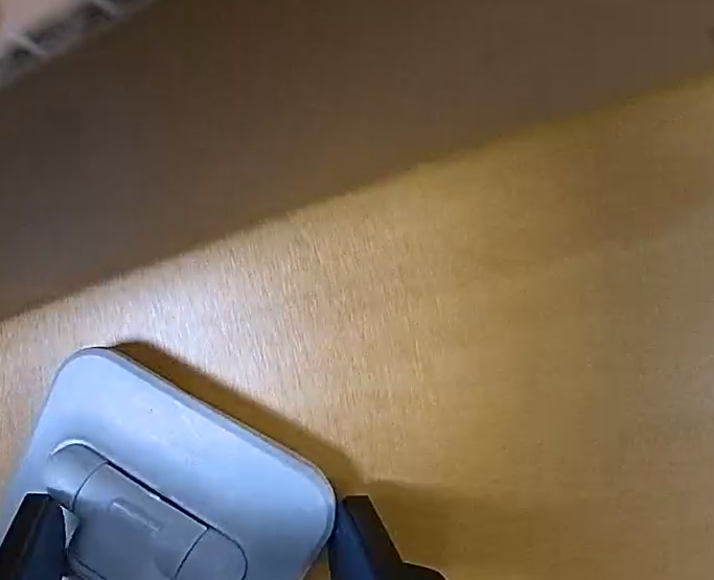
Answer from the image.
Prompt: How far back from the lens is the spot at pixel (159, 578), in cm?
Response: Approximately 11.1 cm.

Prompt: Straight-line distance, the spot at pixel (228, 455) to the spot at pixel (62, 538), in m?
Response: 0.036 m

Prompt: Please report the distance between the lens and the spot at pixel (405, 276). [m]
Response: About 0.134 m.

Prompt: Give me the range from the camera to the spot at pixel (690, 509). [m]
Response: 0.131 m or so.

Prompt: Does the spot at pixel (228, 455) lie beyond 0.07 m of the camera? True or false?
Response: true

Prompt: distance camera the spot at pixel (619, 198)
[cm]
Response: It's about 13.0 cm away.

